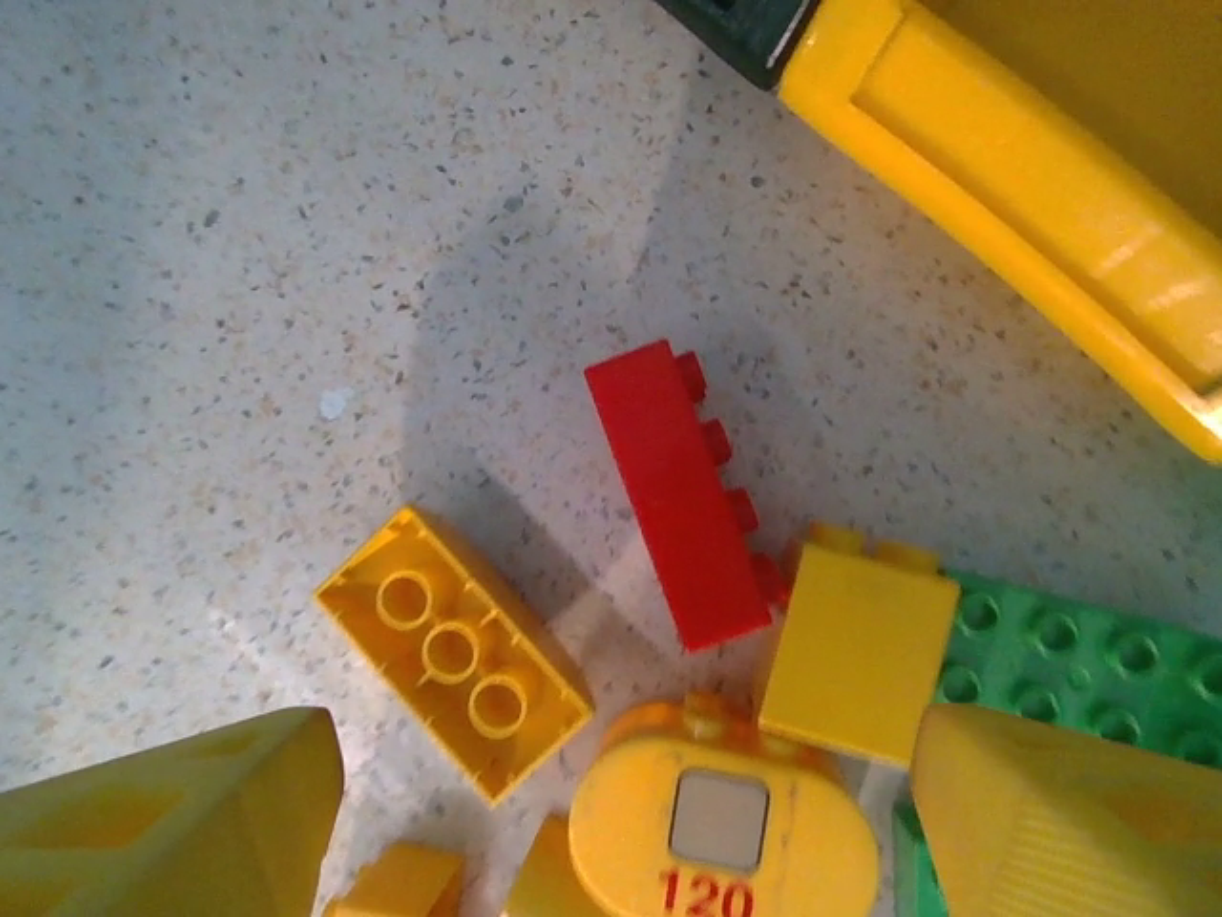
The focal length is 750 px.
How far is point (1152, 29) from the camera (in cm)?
17.4
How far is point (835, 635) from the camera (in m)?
0.15
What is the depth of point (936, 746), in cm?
8.7
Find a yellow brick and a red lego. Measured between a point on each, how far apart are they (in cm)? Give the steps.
Yellow brick: at (850, 679), depth ≈ 15.0 cm
Red lego: at (718, 587), depth ≈ 15.4 cm
Difference in the image plane ≈ 3.2 cm
Depth difference = 15.4 − 15.0 = 0.4 cm
Total distance = √(difference in the image plane² + depth difference²) = √(3.2² + 0.4²) = 3.2 cm
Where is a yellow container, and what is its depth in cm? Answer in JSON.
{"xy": [1051, 128], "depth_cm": 13.5}
